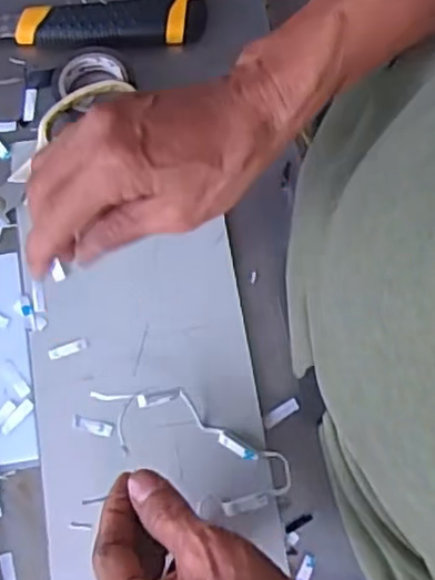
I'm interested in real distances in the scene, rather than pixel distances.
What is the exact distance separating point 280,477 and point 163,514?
10.4 centimetres

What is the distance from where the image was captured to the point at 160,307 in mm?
489

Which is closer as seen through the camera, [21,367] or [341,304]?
[341,304]

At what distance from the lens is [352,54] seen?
0.359m

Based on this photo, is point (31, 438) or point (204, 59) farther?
point (204, 59)

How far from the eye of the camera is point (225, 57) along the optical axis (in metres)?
0.534

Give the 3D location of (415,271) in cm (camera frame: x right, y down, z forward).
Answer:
(7.3, -0.8, 28.6)

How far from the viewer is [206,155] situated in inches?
13.56

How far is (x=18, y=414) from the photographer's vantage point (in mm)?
473

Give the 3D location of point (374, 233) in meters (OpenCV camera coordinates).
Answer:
(0.063, -0.024, 0.308)

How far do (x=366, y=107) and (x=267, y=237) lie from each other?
5.84 inches

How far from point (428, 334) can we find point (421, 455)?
0.155ft

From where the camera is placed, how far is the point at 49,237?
364 mm

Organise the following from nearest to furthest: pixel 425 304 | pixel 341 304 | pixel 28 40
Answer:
1. pixel 425 304
2. pixel 341 304
3. pixel 28 40

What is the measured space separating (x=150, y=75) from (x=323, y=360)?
0.273 metres

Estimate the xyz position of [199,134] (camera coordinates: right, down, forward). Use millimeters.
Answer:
(-8, -72, 341)

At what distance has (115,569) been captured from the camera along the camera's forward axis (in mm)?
385

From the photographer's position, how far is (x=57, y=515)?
1.521 ft

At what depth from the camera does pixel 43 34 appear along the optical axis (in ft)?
1.687

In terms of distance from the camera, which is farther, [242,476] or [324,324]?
[242,476]

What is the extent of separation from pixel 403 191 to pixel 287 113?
0.252 ft

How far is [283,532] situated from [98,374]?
0.146 m

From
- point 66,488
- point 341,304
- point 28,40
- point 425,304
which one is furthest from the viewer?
point 28,40
